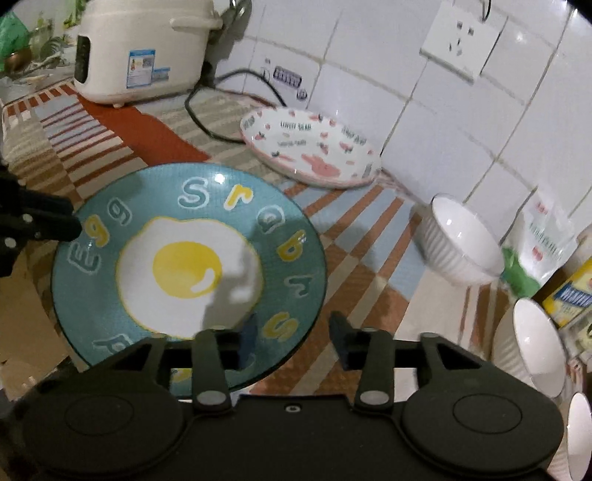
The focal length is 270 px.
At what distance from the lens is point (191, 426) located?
48 mm

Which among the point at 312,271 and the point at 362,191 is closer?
the point at 312,271

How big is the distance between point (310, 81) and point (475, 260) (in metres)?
0.375

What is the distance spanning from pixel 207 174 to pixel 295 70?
1.020ft

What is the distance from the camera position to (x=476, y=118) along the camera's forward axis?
10.99 inches

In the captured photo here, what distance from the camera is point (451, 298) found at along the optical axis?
27.1 centimetres

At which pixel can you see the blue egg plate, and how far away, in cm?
(184, 266), 20.2 cm

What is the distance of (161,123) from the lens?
0.345 m

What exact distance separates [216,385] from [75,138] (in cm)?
42.2

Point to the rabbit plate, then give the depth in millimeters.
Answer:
(311, 147), 383 millimeters

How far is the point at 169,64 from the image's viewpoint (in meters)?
0.349

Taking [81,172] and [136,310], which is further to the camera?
[81,172]

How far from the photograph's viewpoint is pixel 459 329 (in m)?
0.244

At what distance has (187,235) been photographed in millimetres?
218

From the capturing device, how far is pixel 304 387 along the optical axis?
175 mm

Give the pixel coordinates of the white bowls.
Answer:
(462, 240)

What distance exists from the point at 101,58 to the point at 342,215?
0.439 meters

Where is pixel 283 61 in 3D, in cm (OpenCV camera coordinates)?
(-1.4, -34.5, 40.0)

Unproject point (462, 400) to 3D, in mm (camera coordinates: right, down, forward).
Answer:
(40, 34, 49)
